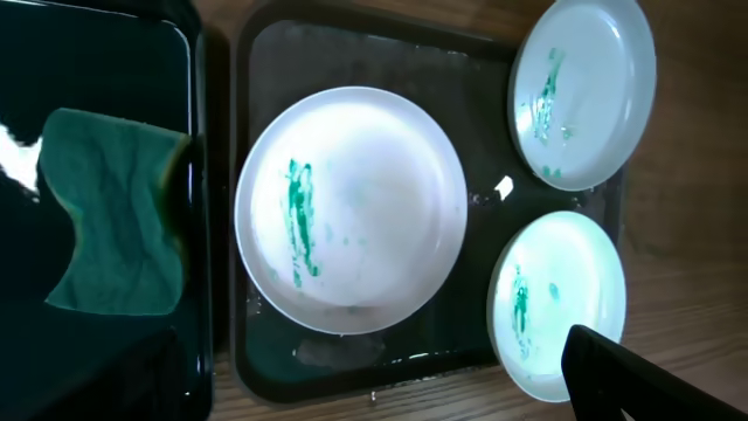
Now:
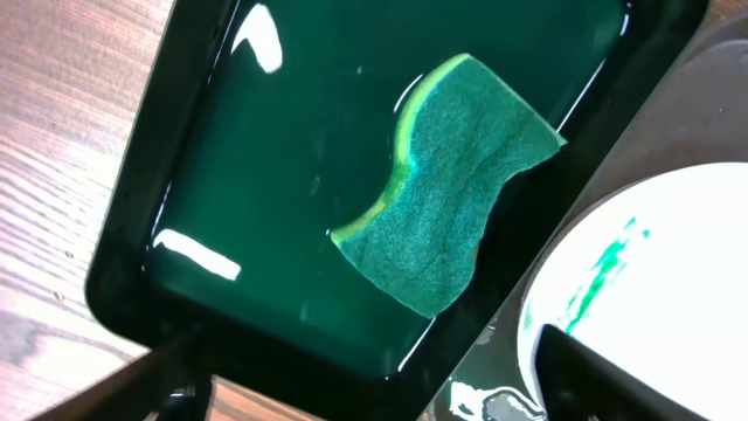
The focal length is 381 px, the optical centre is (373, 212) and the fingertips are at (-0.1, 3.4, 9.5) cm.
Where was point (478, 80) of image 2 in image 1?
[73, 122]
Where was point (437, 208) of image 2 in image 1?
[108, 229]
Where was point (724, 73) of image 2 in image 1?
[280, 46]
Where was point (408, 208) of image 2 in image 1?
[90, 241]
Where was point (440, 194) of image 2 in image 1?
[102, 218]
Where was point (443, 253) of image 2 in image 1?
[147, 257]
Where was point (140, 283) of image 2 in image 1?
out of view
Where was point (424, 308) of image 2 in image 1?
[159, 308]
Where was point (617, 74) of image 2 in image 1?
[195, 71]
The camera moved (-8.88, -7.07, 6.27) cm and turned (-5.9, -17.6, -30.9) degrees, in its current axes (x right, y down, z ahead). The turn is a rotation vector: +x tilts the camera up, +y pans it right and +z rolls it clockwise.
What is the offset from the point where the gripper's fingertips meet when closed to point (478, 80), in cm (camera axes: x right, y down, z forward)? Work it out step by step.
Match in image 1: (73, 122)
Lens distortion: small
With the camera's turn undone = (73, 122) rotated by (5.9, 17.6, 30.9) degrees = (301, -3)
Disparity in x = 301 − 478 = -177 px
Pixels from centre = 301 − 373 = -72 px
Depth = (focal length × move right − pixels from centre × move ahead) / disparity = (381 × (-8.88) − (-72) × 6.27) / (-177) = (-3383.28 − (-451.44)) / (-177) = -2931.84 / (-177) = 16.6 cm
Right of the camera = (x − centre x) × depth / focal length = (478 − 373) × 16.6 / 381 = 4.6 cm
Down from the camera = (y − centre y) × depth / focal length = (80 − 212) × 16.6 / 381 = -5.8 cm
From the fingertips = (right, down, depth) − fingertips = (4.6, -5.8, 16.6) − (-0.1, 3.4, 9.5) = (4.7, -9.2, 7.1) cm
Between the fingers? no
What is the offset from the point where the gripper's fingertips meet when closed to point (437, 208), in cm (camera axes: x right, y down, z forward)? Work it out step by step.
Match in image 1: (108, 229)
Lens distortion: small
With the camera's turn undone = (108, 229) rotated by (5.9, 17.6, 30.9) degrees = (281, 98)
Disparity in x = 281 − 437 = -156 px
Pixels from centre = 281 − 373 = -92 px
Depth = (focal length × move right − pixels from centre × move ahead) / disparity = (381 × (-8.88) − (-92) × 6.27) / (-156) = (-3383.28 − (-576.84)) / (-156) = -2806.44 / (-156) = 18.0 cm
Right of the camera = (x − centre x) × depth / focal length = (437 − 373) × 18.0 / 381 = 3.0 cm
Down from the camera = (y − centre y) × depth / focal length = (208 − 212) × 18.0 / 381 = -0.2 cm
From the fingertips = (right, down, depth) − fingertips = (3.0, -0.2, 18.0) − (-0.1, 3.4, 9.5) = (3.1, -3.6, 8.5) cm
Between the fingers? no
